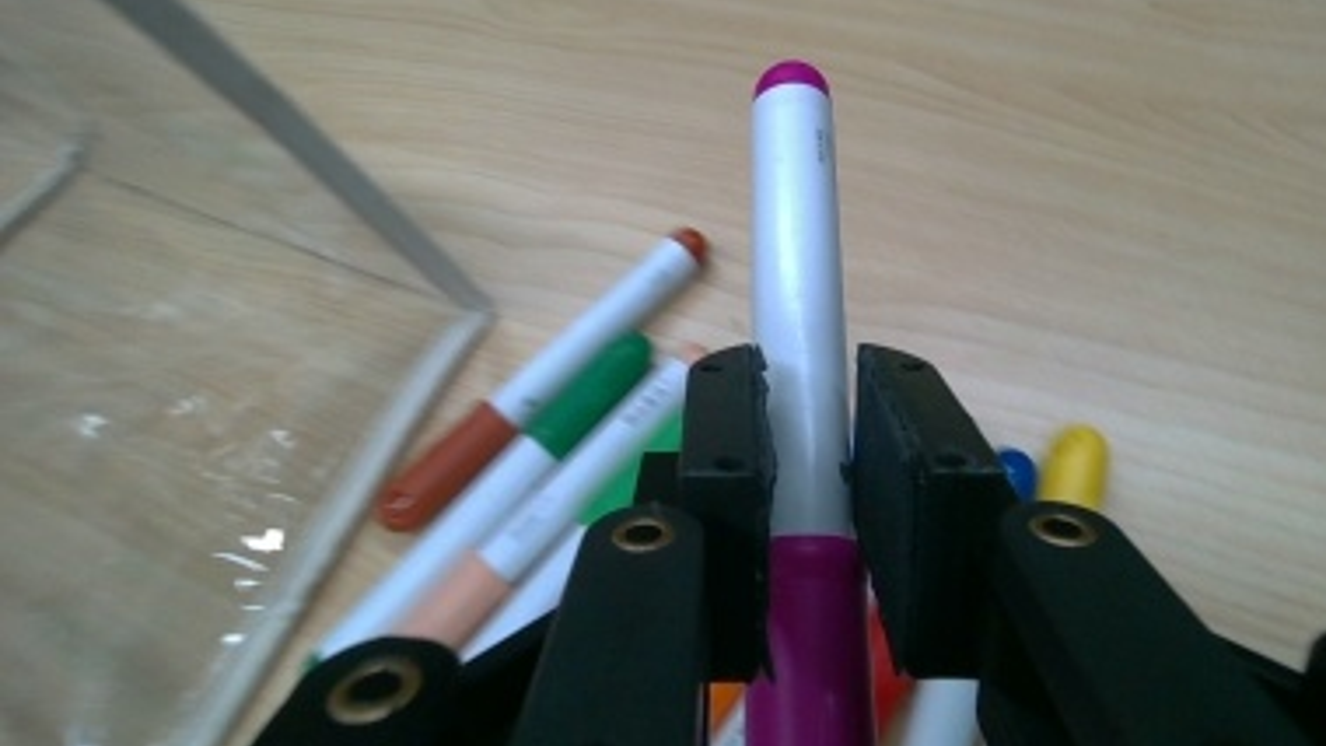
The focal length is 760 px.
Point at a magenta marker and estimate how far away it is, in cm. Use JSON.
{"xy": [809, 730], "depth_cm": 8.9}
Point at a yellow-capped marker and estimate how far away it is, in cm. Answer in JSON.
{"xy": [1072, 467], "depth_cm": 20.2}
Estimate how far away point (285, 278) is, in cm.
29.2
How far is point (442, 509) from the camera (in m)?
0.228
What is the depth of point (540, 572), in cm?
20.9
